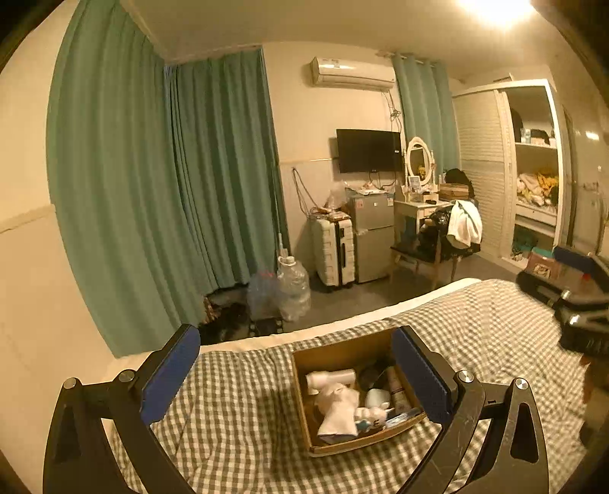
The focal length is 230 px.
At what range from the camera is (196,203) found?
1.887 meters

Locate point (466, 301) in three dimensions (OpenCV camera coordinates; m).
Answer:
(0.506, 0.119, 0.559)

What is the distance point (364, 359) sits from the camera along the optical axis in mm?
426

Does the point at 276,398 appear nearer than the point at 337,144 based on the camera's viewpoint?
Yes

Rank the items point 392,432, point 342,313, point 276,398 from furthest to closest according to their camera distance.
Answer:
point 342,313 > point 276,398 > point 392,432

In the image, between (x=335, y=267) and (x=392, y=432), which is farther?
(x=335, y=267)

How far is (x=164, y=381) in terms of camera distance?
0.070 m

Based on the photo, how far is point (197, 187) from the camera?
184.4 cm

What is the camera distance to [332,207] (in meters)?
2.082

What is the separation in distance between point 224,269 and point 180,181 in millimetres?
910

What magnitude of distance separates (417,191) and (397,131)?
65.0 cm

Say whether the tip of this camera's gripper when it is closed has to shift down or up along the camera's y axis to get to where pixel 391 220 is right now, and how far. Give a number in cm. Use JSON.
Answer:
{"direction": "up", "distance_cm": 38.9}

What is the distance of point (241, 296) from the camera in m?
2.049

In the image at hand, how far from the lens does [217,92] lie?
62.20 inches

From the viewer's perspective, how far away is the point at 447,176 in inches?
83.40

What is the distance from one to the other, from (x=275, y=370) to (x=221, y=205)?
5.778ft

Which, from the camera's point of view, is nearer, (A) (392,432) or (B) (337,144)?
(A) (392,432)

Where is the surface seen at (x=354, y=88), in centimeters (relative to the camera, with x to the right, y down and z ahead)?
(55.9, -166.2, 176.7)

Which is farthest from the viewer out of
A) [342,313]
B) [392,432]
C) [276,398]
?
[342,313]

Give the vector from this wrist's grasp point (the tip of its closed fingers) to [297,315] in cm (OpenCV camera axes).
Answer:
(1.1, 36.4, 158.8)

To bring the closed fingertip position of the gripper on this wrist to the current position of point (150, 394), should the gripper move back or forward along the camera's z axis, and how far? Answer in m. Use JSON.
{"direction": "back", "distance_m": 0.071}

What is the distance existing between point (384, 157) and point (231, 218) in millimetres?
1546

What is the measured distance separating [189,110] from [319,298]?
2005 millimetres

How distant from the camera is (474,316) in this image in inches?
18.11

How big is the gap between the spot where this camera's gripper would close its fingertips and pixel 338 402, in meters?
0.281

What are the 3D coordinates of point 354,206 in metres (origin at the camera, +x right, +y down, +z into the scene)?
(0.472, -0.449, 1.837)

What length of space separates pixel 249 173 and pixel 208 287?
3.559ft
